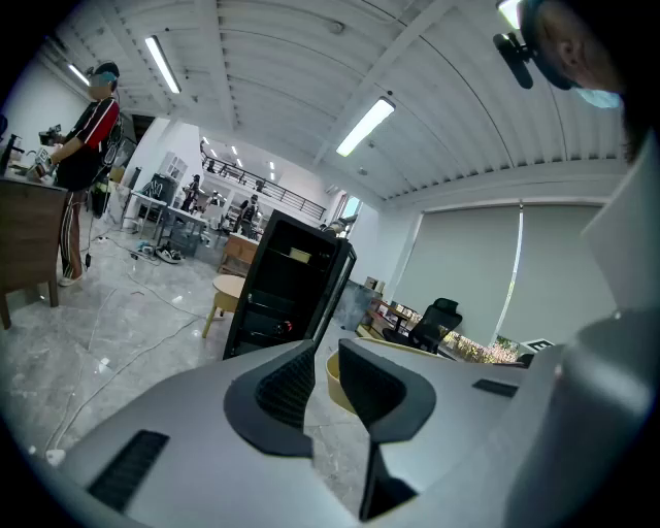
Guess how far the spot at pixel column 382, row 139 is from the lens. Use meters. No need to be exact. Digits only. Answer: 1.7
